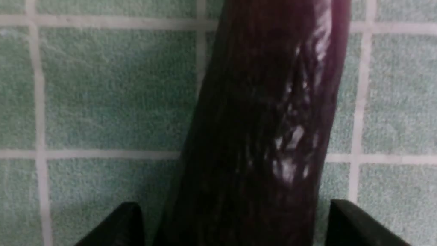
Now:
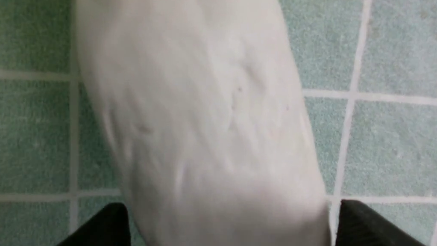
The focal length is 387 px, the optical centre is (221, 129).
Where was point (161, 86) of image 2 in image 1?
out of view
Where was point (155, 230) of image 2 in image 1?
out of view
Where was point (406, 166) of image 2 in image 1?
out of view
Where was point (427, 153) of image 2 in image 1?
out of view
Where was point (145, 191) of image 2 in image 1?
out of view
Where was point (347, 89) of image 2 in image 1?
out of view
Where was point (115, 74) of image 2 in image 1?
out of view
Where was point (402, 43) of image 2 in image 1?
out of view
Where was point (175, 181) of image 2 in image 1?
out of view
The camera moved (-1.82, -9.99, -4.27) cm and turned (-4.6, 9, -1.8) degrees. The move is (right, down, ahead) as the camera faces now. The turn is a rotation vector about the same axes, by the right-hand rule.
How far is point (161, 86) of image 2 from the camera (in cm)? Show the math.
Match in image 1: out of view, so can't triangulate
Estimated depth ≈ 9.4 cm
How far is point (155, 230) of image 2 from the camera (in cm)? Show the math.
Match in image 1: out of view, so can't triangulate
Estimated depth ≈ 10.1 cm
